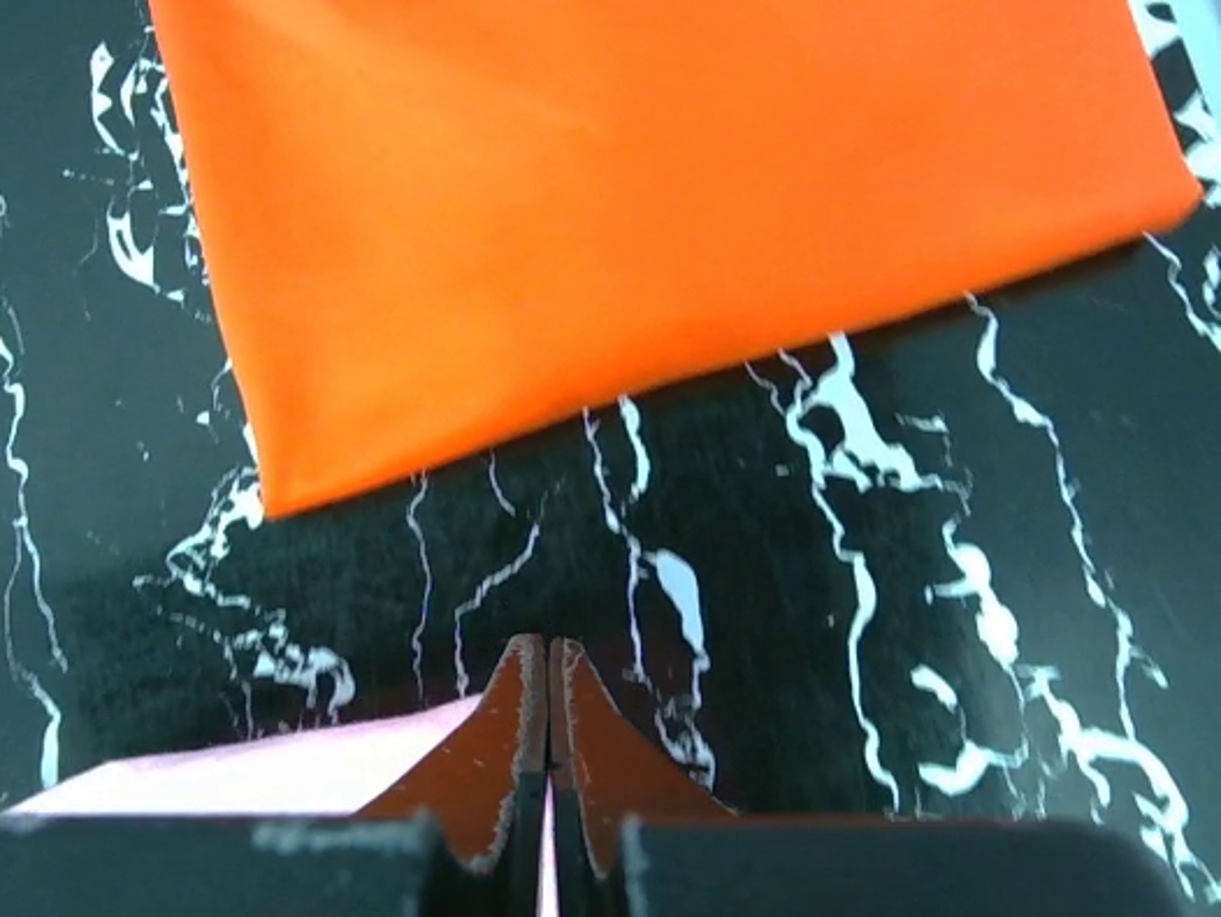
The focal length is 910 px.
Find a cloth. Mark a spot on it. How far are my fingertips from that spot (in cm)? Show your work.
Where the fingertips would meet: at (546, 662), depth ≈ 14.9 cm
Cloth: at (504, 203), depth ≈ 22.3 cm
Forward = object depth - fingertip depth = 22.3 - 14.9 = 7.4 cm
Right of the fingertips ≈ -1.1 cm
Down from the fingertips ≈ -10.3 cm
Straight-line distance = √(forward² + right² + down²) = √(7.4² + (-1.1)² + (-10.3)²) = 12.7 cm
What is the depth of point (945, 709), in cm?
21.7
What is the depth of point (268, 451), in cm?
24.3
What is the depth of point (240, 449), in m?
0.26
